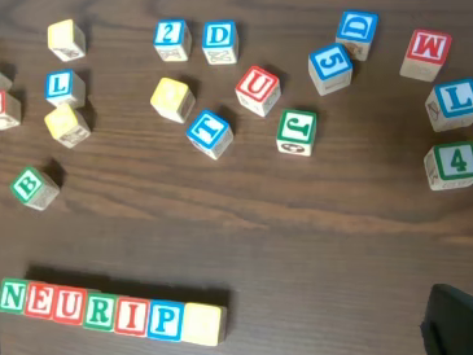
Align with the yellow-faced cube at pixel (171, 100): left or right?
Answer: left
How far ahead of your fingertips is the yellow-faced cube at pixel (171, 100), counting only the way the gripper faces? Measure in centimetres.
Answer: 32.8 centimetres
